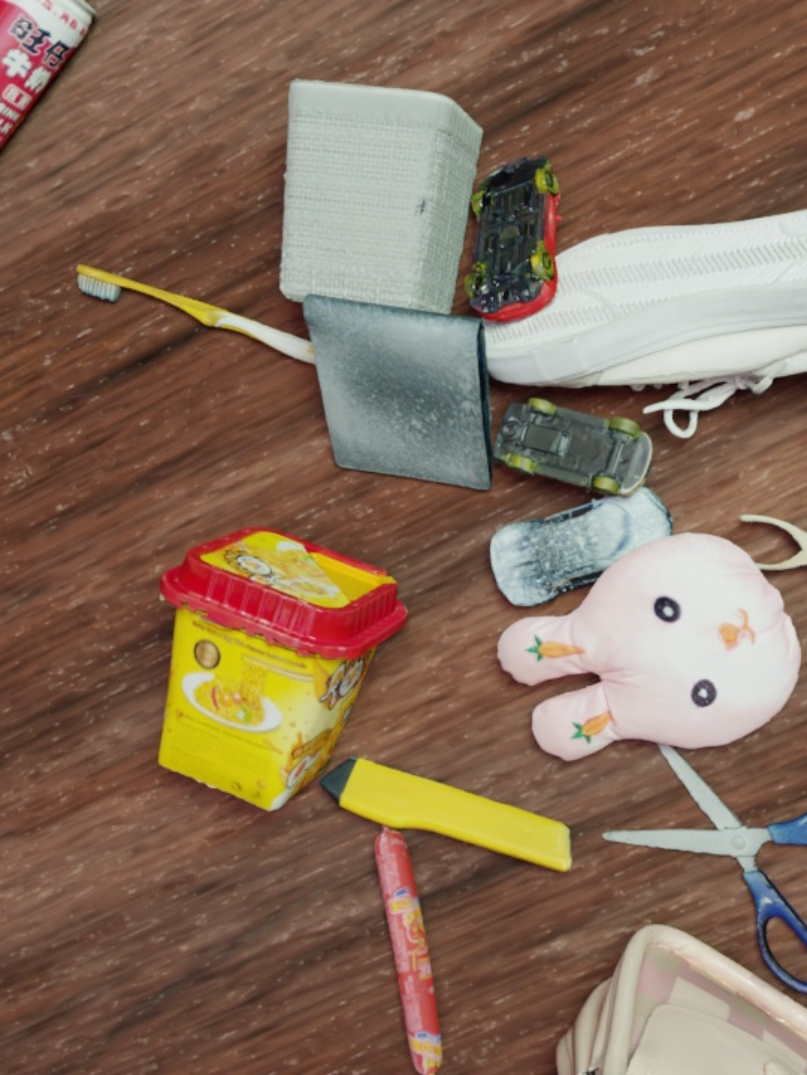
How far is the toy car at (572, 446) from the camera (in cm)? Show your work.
Edge pixels: (498, 428), (650, 466)
True span ~ 8.6 cm
Span in the image = sqrt((650 - 498)**2 + (466 - 428)**2) = 157 px
Focal length ~ 1370 px
Depth = focal length * true span / span in the image = 1370 * 8.6 / 157 = 75.0 cm
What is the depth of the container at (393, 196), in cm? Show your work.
Edge pixels: (381, 87), (381, 305)
True span ~ 12.1 cm
Span in the image = 305 - 87 = 218 px
Depth = focal length * true span / span in the image = 1370 * 12.1 / 218 = 76.0 cm
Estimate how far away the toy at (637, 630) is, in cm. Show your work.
Edge pixels: (531, 731), (785, 609)
True span ~ 15.3 cm
Span in the image = sqrt((785 - 531)**2 + (731 - 609)**2) = 282 px
Depth = focal length * true span / span in the image = 1370 * 15.3 / 282 = 74.3 cm
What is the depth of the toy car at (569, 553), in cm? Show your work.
Edge pixels: (493, 574), (669, 515)
True span ~ 10.4 cm
Span in the image = sqrt((669 - 493)**2 + (574 - 515)**2) = 186 px
Depth = focal length * true span / span in the image = 1370 * 10.4 / 186 = 76.6 cm
